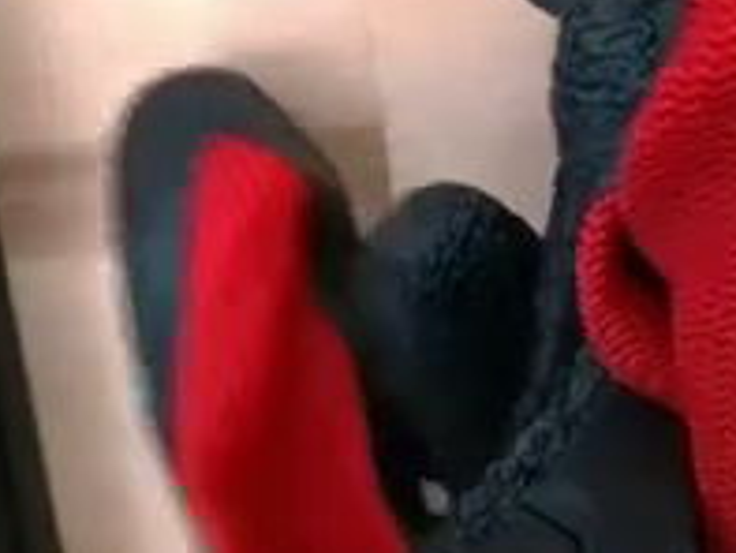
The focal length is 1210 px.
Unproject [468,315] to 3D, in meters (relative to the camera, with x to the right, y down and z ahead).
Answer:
(0.011, 0.004, 0.123)

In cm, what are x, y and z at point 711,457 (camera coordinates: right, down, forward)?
(2.0, 1.1, 7.0)

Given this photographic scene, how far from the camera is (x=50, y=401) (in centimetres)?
17.5

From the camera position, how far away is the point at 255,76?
156 millimetres

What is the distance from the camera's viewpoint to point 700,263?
2.75 inches

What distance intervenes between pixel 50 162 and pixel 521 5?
0.07 m

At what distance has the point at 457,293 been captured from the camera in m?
0.12

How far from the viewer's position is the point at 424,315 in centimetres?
12.4

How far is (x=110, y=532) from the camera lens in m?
0.18

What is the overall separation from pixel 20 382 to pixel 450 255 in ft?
0.25

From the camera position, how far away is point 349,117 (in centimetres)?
15.3

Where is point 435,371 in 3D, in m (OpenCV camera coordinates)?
(0.007, 0.009, 0.124)

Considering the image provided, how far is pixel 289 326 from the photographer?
13.0 centimetres

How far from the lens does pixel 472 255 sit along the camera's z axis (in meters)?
0.12
